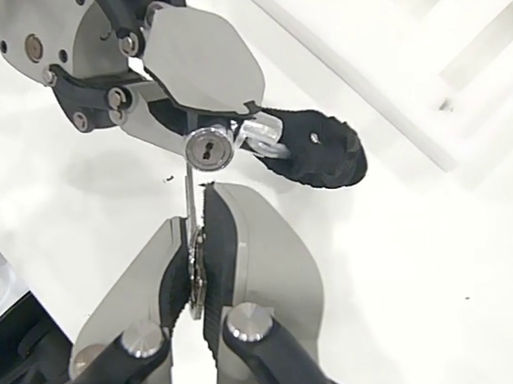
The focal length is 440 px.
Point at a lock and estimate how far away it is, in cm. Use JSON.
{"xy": [208, 146], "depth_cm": 16.1}
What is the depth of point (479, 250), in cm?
40.5
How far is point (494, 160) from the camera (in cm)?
40.2
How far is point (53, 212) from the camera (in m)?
0.507
